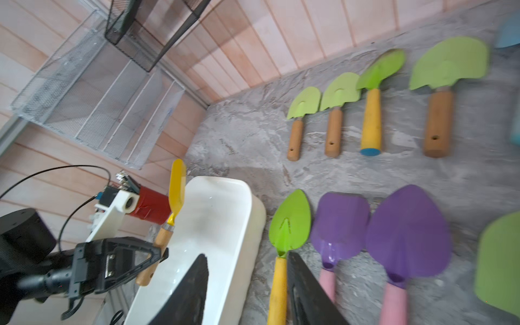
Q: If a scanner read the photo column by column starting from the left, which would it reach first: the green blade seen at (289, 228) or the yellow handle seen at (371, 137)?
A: the green blade
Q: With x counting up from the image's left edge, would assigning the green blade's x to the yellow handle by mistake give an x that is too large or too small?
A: too small
